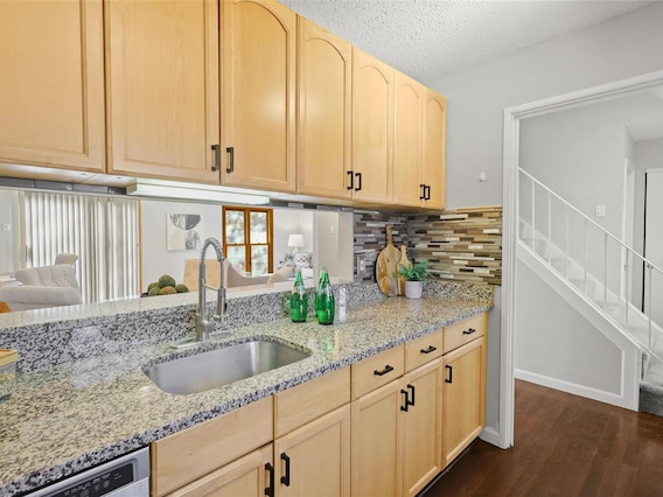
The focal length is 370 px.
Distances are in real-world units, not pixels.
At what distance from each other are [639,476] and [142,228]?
2955mm

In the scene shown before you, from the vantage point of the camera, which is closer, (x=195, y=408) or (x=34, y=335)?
(x=195, y=408)

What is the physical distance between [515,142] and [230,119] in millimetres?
1742

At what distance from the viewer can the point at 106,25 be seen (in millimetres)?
1104

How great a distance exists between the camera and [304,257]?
4.77 metres

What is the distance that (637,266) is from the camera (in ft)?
13.5

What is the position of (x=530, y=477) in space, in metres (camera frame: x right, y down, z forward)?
(1.07, 1.23, 1.99)

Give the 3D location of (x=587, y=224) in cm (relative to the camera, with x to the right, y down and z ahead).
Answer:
(235, -22, 340)

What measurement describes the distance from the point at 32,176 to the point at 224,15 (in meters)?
0.85

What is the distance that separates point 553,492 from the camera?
1866 millimetres

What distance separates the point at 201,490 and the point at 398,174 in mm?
1726

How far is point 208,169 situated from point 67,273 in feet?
3.33

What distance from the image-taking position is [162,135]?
1.22m

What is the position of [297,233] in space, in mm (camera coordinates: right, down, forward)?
(-540, -230, 5857)

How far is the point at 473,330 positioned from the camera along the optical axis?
2.16 metres

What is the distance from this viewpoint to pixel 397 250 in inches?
101

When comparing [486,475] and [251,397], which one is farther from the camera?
[486,475]

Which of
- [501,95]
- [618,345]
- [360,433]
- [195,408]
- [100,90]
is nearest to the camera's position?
[195,408]

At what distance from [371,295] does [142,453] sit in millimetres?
1735

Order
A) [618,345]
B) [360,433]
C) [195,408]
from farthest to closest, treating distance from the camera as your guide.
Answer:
[618,345], [360,433], [195,408]

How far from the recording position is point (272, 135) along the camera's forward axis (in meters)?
1.51

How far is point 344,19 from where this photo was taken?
193 cm

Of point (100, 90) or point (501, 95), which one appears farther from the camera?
point (501, 95)
